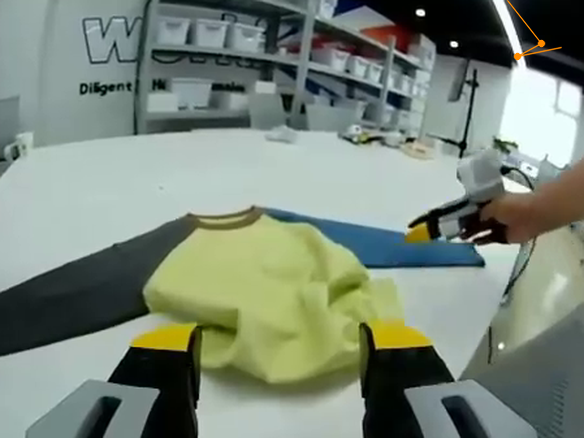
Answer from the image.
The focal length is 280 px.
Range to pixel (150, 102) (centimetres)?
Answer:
Approximately 180.5 cm.
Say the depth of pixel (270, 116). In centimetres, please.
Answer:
Approximately 236.0 cm.
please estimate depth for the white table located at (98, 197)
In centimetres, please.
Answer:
Approximately 45.8 cm.
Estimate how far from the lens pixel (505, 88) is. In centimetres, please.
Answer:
Approximately 374.6 cm.
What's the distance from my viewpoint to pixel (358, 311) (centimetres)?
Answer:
Approximately 29.7 cm.
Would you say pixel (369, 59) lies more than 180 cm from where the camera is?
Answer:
Yes.
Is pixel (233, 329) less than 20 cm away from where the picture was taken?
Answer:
No.
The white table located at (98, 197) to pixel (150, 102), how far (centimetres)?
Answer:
Approximately 174.9 cm.
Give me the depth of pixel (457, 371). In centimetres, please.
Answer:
Approximately 23.3 cm.
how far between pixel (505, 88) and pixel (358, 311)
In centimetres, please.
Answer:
Approximately 596.7 cm.
